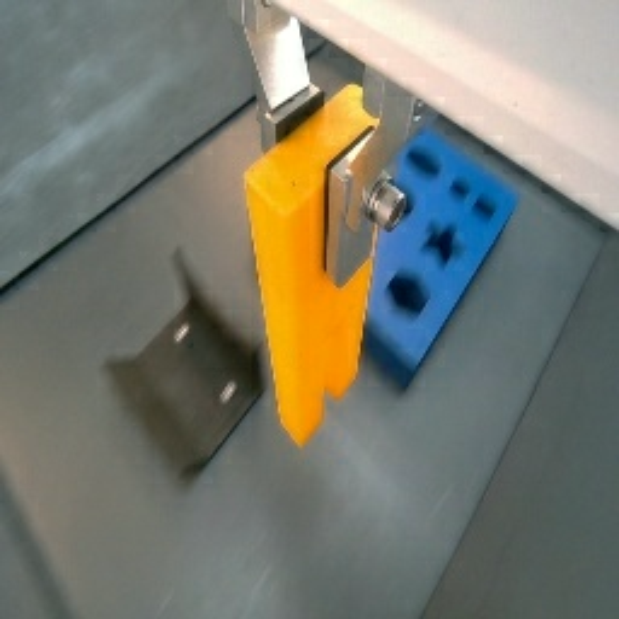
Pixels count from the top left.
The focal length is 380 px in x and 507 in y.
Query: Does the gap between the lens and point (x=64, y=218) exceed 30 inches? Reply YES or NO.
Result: NO
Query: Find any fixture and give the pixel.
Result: (x=187, y=366)
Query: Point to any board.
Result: (x=431, y=255)
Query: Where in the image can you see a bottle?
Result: bottle not visible
